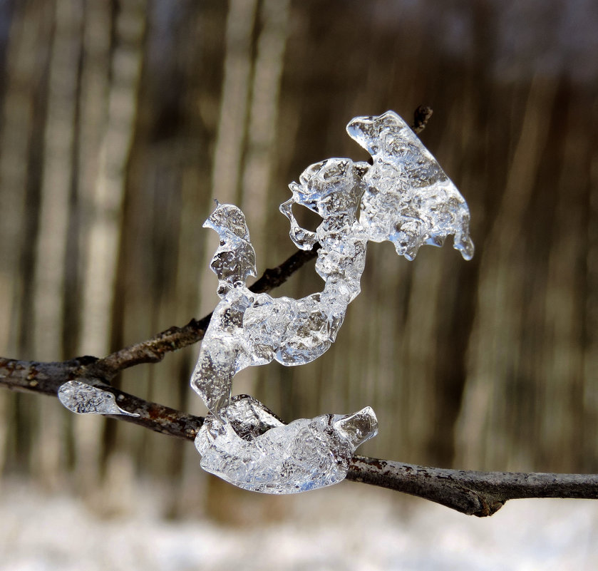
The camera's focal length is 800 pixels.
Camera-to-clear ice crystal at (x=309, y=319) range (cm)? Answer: 17.0 cm
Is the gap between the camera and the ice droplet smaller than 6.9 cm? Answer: no
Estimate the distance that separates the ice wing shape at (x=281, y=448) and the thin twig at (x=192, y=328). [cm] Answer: 3.0 cm
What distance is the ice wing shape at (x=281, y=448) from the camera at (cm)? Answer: 16.3 cm
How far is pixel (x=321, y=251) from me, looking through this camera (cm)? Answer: 16.8 cm
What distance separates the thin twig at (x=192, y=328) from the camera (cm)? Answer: 16.3 cm
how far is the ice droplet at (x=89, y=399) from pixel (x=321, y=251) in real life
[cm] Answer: 5.6 cm
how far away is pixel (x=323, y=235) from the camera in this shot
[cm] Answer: 16.8 cm
